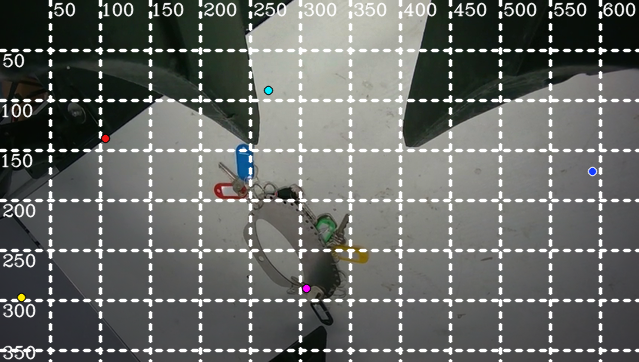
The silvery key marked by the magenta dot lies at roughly 46.6 cm from the camera.
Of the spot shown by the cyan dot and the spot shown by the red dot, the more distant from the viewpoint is the spot shown by the red dot.
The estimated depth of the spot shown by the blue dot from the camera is 30.9 cm.
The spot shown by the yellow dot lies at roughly 61.2 cm from the camera.
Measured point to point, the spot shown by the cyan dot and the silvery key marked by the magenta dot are 27.8 cm apart.
